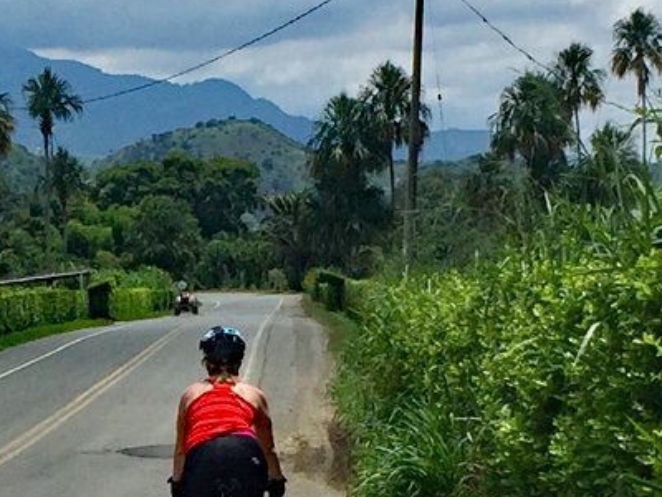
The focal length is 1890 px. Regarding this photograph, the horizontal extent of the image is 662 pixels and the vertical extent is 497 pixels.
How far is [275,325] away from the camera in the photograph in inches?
3197

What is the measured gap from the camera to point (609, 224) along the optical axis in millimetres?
11326

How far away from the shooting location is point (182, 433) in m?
10.4

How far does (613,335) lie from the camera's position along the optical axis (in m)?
9.99

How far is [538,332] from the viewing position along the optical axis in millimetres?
12146

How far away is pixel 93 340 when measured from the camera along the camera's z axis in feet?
230

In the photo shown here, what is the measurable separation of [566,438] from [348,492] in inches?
466

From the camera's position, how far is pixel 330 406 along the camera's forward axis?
40.2 meters

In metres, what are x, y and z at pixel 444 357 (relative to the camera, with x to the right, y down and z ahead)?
(0.96, 0.98, 17.72)

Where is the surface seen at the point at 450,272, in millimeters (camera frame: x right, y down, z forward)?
(1210, 264, 21141)

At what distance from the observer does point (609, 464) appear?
972 centimetres

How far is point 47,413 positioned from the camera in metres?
40.0

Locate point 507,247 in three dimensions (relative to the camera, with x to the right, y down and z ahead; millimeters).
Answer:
(1313, -1, 15561)
